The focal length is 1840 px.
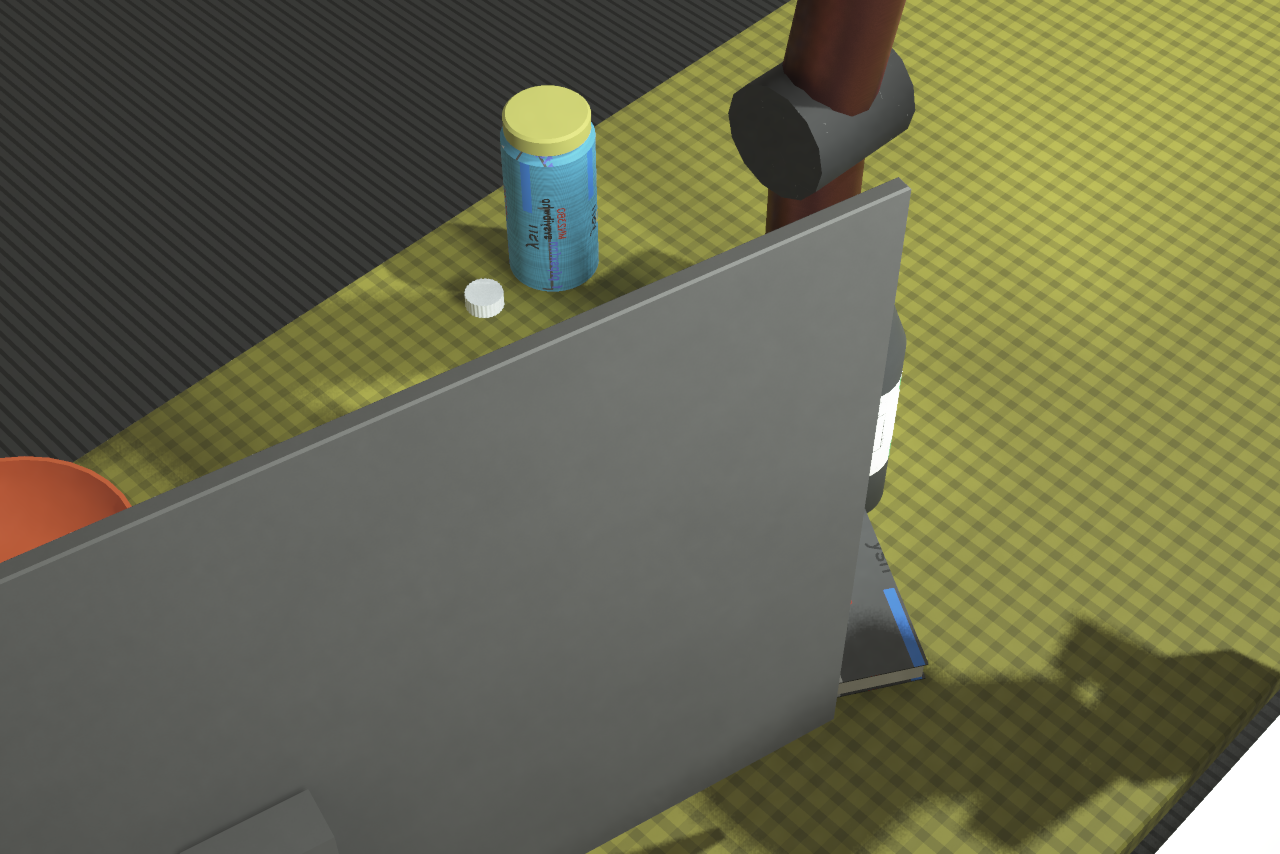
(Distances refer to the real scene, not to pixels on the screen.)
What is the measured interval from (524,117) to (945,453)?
0.36 m

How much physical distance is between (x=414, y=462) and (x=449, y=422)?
0.063 feet

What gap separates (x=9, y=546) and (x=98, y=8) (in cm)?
210.4

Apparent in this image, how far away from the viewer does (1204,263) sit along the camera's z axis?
52.37 inches

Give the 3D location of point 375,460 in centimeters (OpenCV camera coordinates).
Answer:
(-9.0, 1.1, 62.4)

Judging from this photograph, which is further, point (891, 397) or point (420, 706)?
point (891, 397)

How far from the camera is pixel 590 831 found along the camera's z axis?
35.60 inches

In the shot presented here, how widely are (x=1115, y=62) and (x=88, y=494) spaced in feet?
2.84

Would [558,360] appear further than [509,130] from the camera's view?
No

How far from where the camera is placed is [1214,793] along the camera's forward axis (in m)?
0.76

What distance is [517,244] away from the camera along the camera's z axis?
1.28 m

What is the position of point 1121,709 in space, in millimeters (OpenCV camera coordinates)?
(285, 167, 1086)

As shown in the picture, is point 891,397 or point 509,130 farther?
point 509,130

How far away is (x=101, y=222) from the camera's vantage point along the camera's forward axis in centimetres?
271.7

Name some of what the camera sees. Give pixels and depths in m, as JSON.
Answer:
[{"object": "cap", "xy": [484, 298], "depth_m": 1.292}]

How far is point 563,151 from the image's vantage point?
121.2 cm

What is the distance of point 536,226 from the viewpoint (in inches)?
49.55

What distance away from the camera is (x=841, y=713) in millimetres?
1085
